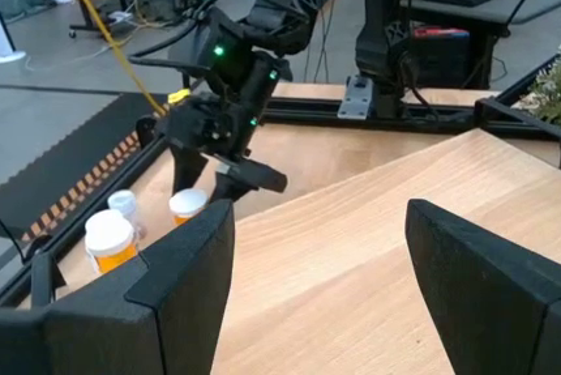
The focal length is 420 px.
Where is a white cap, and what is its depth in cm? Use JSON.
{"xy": [187, 203], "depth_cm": 49.3}
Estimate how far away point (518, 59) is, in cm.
301.6
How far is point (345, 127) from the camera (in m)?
0.745
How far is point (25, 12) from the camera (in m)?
5.189
